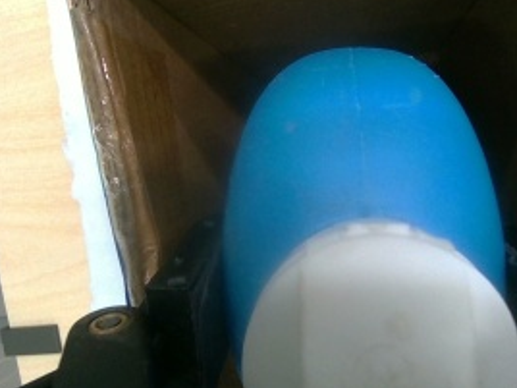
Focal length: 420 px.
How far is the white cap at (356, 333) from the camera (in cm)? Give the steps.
Physical size ≈ 3.7 cm
Edge pixels: (247, 333), (516, 333)
Apparent size = 516 - 247 = 269 px
Distance = focal length × physical size / apparent size = 420 × 3.7 / 269 = 5.8 cm
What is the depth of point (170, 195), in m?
0.084
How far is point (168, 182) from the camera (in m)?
0.099
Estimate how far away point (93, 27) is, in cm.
7.7
